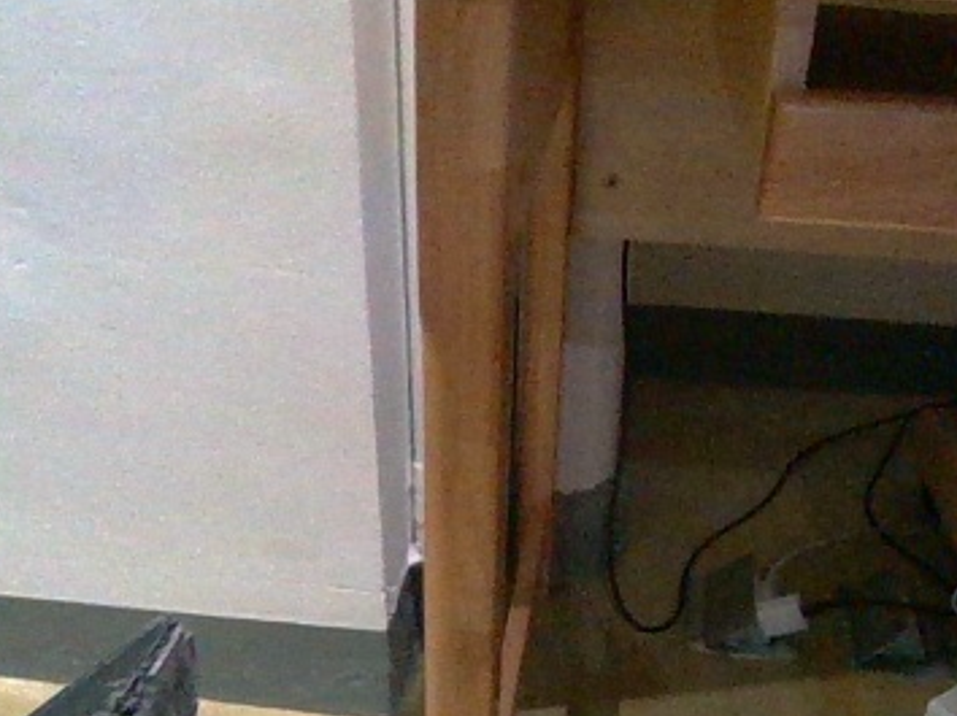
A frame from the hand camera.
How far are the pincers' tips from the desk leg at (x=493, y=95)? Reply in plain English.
The distance from the fingertips to the desk leg at (x=493, y=95) is 34.6 cm.

